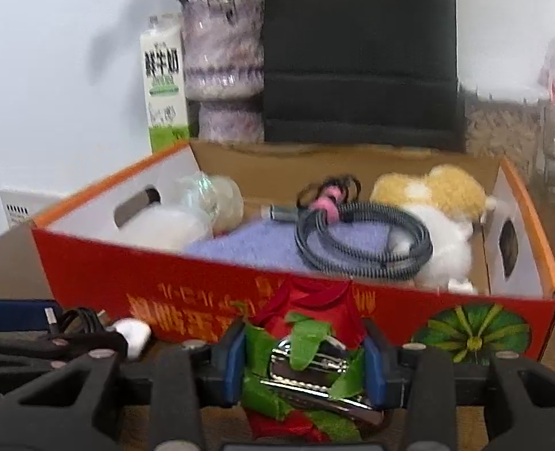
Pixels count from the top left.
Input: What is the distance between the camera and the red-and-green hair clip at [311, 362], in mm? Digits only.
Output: 116
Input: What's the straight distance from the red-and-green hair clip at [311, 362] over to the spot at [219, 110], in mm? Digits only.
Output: 541
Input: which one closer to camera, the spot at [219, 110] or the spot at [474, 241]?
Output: spot at [474, 241]
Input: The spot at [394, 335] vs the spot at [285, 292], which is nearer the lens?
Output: spot at [285, 292]
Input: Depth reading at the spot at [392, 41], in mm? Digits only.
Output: 471
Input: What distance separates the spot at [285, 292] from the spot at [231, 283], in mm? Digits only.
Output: 87
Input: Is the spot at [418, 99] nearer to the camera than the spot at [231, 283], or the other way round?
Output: spot at [231, 283]
